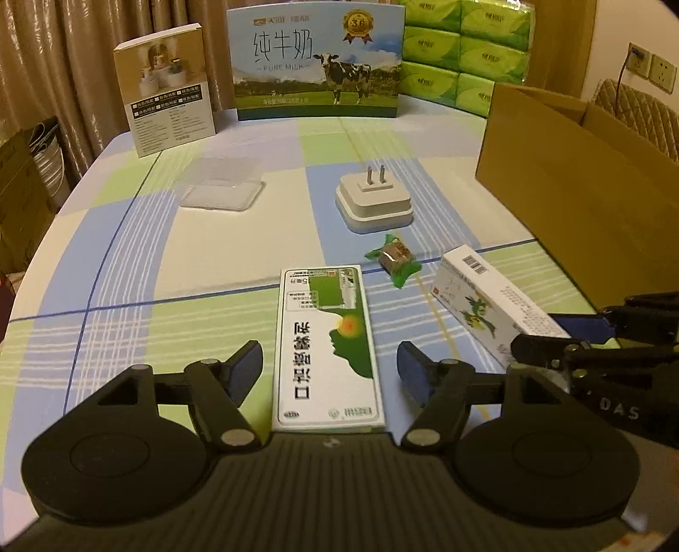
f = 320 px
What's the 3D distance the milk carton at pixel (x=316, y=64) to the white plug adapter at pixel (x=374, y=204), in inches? roughly 11.9 inches
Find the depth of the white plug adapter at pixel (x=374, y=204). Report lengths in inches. Roughly 10.3 inches.
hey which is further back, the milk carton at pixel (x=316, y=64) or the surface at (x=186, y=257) The milk carton at pixel (x=316, y=64), I'd say.
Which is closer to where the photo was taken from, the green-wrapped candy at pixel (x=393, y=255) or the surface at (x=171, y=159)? the green-wrapped candy at pixel (x=393, y=255)
